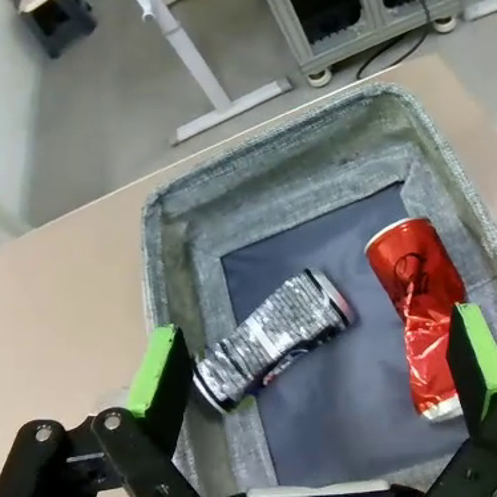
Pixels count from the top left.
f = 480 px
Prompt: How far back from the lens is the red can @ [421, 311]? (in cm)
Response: 26.7

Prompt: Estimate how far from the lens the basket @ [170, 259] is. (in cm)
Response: 37.1

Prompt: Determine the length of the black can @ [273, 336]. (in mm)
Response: 122

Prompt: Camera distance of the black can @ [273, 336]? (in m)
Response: 0.320

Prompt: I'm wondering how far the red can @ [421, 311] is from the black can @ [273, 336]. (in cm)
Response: 10.5

